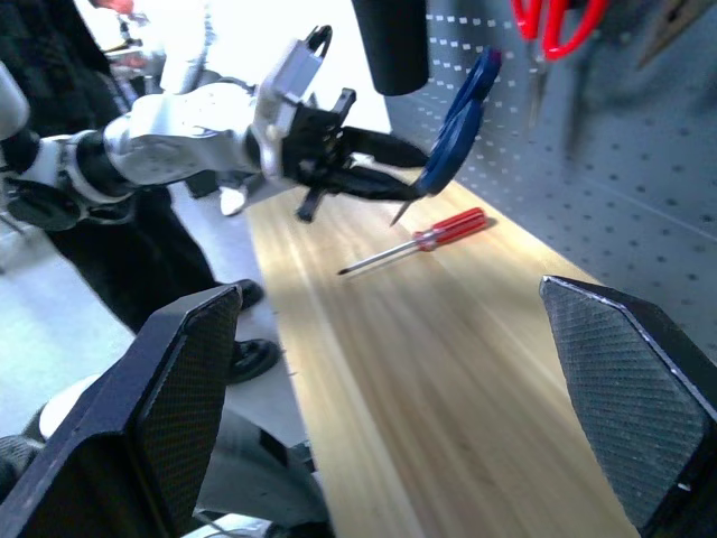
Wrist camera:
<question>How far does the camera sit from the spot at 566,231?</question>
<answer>Approx. 446 mm.</answer>
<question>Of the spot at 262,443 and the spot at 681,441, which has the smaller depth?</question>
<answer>The spot at 681,441.</answer>
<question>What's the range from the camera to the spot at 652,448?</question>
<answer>Approx. 66 mm.</answer>
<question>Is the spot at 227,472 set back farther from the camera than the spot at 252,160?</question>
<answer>Yes.</answer>
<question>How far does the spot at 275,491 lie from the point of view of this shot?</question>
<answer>Approx. 503 mm.</answer>
